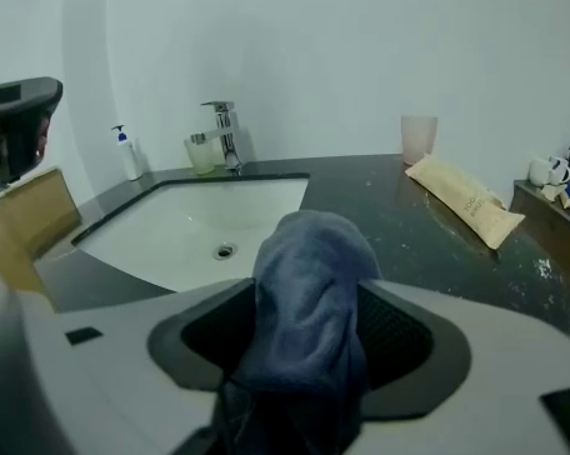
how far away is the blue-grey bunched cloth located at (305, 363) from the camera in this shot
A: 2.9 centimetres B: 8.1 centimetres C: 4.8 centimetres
B
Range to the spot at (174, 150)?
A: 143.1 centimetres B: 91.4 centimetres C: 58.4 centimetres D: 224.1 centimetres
C
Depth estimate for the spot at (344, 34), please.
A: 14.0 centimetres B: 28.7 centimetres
B
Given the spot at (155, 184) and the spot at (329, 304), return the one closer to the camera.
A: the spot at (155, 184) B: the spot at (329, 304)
B
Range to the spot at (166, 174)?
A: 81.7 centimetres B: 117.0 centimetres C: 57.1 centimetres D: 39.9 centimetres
C
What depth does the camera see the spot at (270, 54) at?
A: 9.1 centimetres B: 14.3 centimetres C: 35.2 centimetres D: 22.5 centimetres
C
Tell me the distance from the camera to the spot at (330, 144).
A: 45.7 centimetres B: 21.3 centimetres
A
